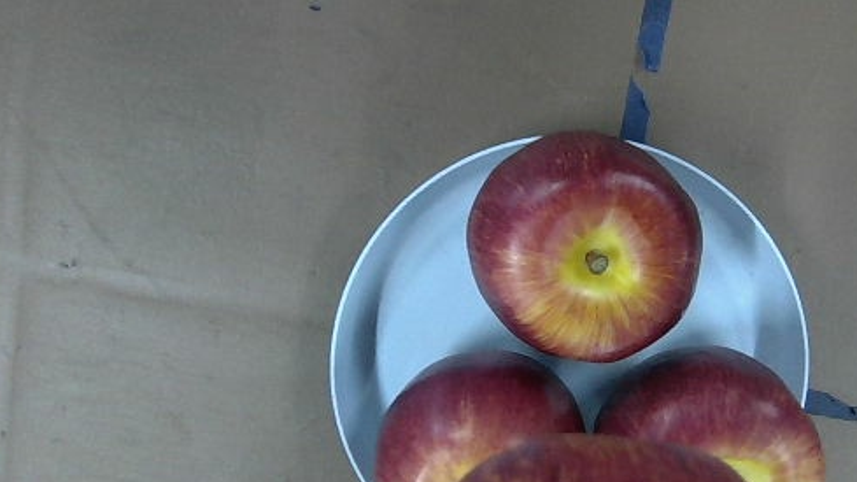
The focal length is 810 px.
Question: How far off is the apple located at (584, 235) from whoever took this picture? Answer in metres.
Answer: Roughly 0.248 m from the viewpoint.

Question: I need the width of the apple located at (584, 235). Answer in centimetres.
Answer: That'd be about 7.5 cm.

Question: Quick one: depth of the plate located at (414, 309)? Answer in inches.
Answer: About 12.7 in.

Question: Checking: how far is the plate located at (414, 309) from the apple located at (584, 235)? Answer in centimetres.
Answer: roughly 10.0 cm

